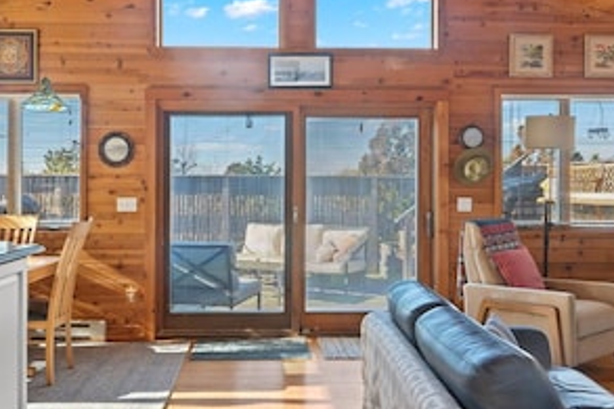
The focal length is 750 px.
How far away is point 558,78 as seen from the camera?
656 centimetres

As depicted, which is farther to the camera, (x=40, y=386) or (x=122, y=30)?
(x=122, y=30)

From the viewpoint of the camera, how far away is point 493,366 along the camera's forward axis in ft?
5.51

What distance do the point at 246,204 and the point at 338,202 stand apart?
2.64 ft

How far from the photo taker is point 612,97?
6.64 metres

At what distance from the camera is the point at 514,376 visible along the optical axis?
1.66 meters

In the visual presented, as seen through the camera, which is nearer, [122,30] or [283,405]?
[283,405]

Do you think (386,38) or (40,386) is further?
(386,38)

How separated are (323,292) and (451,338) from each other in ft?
15.1

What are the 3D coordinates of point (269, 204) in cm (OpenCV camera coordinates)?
(-33, 1, 656)

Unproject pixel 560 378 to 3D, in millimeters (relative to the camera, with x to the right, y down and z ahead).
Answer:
(993, 685, 2938)

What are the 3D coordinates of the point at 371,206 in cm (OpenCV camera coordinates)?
(56, 3, 660)

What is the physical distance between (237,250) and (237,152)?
2.81ft

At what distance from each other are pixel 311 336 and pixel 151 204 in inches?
69.7

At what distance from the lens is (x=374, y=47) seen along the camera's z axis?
657 centimetres

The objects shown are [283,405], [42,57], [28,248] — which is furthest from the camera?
[42,57]

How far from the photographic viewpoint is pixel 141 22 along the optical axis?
21.0 feet

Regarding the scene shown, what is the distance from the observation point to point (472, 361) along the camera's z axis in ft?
5.72

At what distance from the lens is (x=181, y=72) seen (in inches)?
253

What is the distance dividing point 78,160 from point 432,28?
10.6ft

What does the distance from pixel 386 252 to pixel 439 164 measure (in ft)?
2.89

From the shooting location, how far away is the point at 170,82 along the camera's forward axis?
6400mm

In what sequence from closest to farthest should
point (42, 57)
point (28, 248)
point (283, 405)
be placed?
1. point (28, 248)
2. point (283, 405)
3. point (42, 57)
